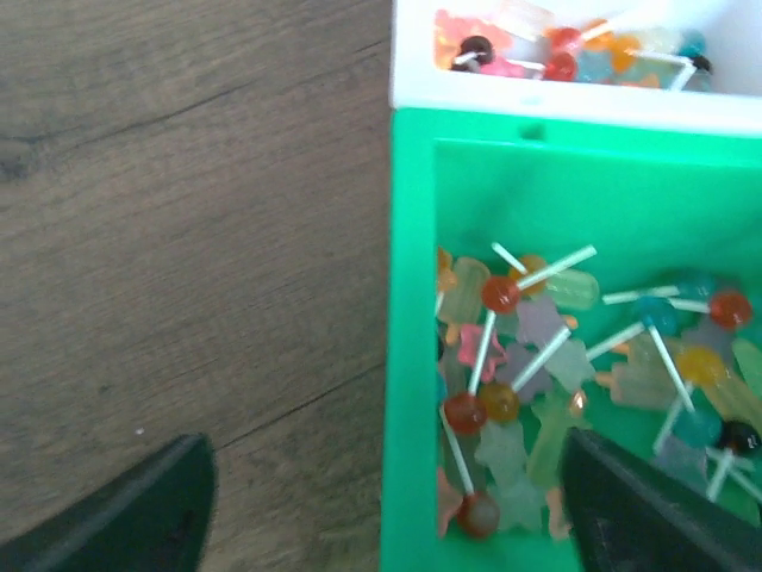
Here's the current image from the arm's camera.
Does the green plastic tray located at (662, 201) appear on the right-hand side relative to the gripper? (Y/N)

Y

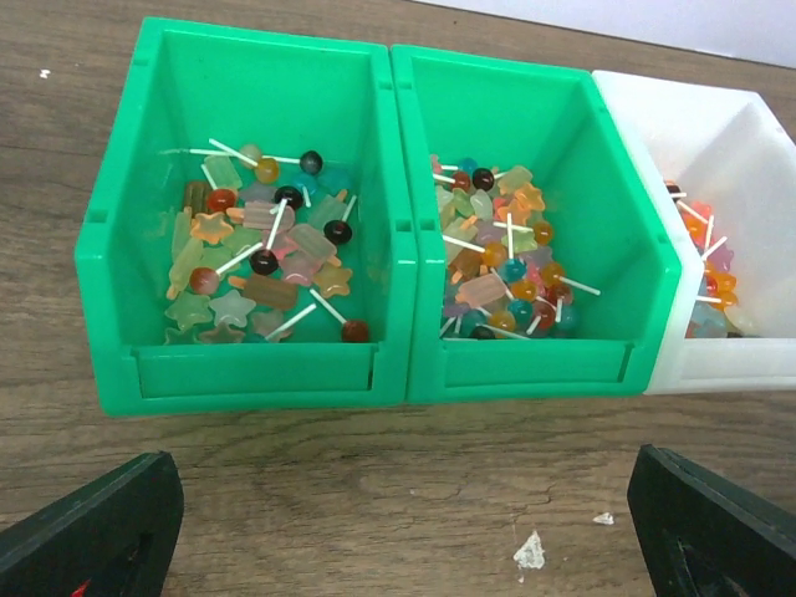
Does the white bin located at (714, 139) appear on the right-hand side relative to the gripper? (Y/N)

Y

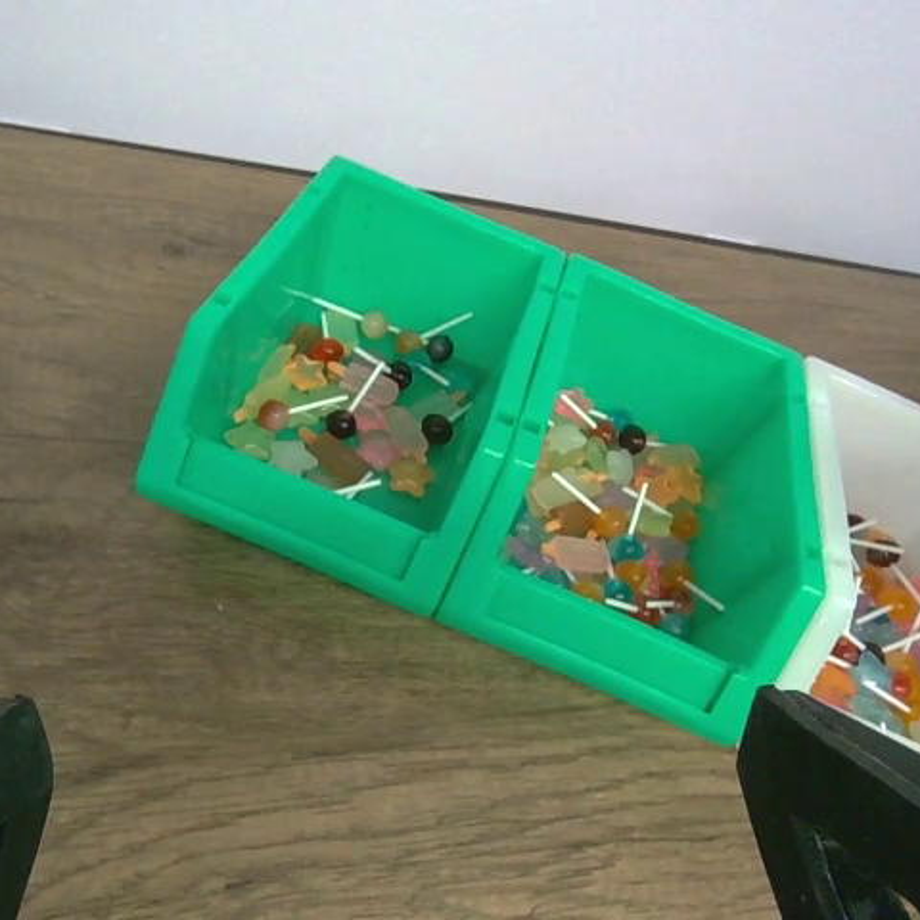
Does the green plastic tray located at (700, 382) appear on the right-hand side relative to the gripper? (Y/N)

Y

